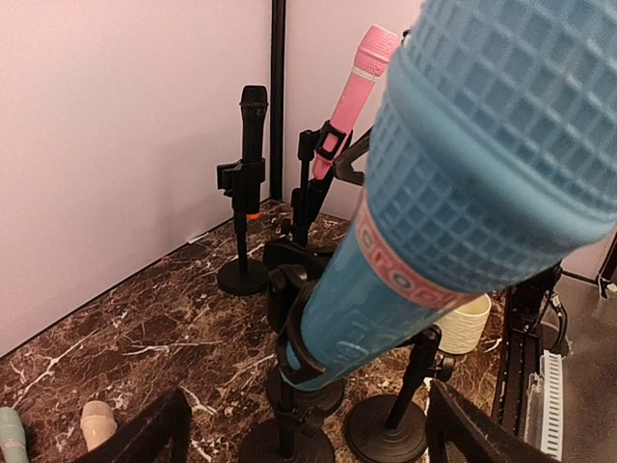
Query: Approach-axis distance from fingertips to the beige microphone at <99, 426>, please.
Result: 11.7 centimetres
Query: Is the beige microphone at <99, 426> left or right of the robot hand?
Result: left
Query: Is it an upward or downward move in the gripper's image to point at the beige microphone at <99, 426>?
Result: down
